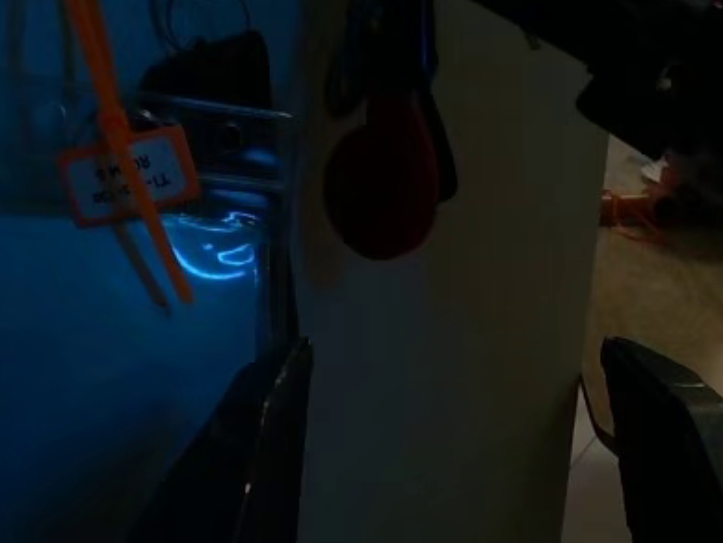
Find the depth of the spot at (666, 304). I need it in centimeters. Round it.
63 centimeters
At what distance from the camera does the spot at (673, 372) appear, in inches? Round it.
4 inches
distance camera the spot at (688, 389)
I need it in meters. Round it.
0.09 meters
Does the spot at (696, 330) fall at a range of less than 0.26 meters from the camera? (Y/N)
N
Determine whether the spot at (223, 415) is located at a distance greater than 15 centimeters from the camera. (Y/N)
N
